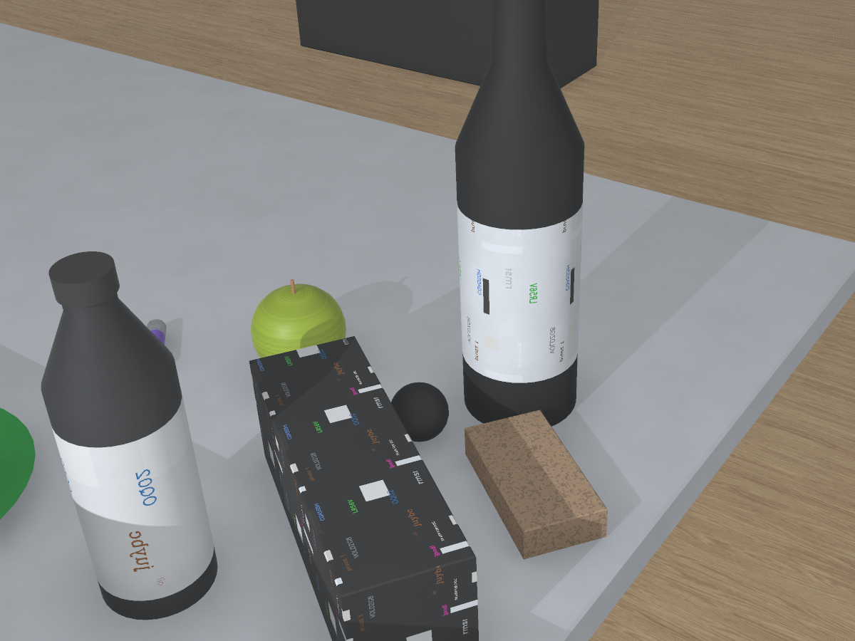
What is the depth value of the ball at pixel x=421, y=410? -> about 695 millimeters
Estimate depth: the spot at x=122, y=456. -> about 542 millimeters
I want to know how far the bottle at pixel x=125, y=446 is from the box at pixel x=362, y=501. -> about 120 millimeters
what depth is the box at pixel x=362, y=501 at -> about 562 millimeters
Give me the depth of the bottle at pixel x=125, y=446. -> about 539 millimeters
I need the depth offset of the spot at x=811, y=139 relative to the spot at x=362, y=420, please. -> about 2084 millimeters
